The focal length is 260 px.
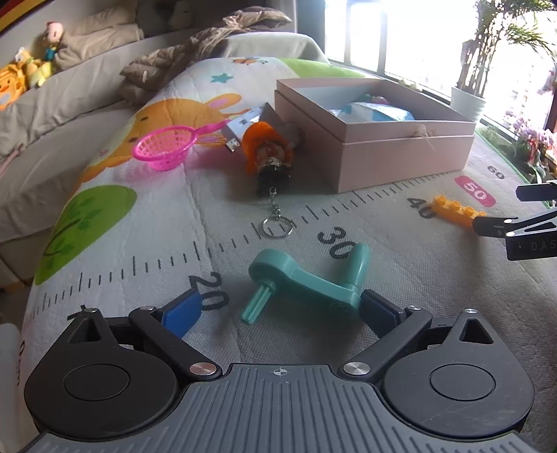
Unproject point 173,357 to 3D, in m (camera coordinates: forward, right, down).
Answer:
(0.064, -0.031, 0.037)

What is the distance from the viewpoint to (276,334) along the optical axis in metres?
0.145

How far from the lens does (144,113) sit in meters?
0.397

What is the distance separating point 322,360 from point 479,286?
137 millimetres

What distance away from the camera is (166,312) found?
98mm

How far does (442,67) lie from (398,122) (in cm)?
262.8

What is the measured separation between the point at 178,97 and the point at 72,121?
90.1 centimetres

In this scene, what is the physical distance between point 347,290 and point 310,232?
0.233 ft

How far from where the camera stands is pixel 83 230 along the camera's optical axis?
207 mm

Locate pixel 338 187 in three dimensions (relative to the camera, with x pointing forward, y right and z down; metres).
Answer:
(0.233, 0.054, -0.038)

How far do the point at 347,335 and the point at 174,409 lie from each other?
11.8cm

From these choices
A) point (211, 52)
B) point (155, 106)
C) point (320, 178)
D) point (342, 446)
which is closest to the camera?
point (342, 446)

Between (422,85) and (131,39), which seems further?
(422,85)

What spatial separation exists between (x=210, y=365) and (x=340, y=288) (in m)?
0.096

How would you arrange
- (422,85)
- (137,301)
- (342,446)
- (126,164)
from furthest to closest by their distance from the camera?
(422,85) → (126,164) → (137,301) → (342,446)

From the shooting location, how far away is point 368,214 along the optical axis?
218 millimetres

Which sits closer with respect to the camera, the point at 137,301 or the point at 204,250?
the point at 137,301

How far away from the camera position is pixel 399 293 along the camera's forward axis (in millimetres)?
160

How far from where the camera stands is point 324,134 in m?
0.227

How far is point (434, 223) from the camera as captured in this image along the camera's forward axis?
0.680ft

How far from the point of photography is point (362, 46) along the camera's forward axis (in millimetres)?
2574

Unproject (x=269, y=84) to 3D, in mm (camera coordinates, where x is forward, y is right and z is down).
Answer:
(458, -21, -287)

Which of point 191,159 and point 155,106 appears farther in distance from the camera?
point 155,106
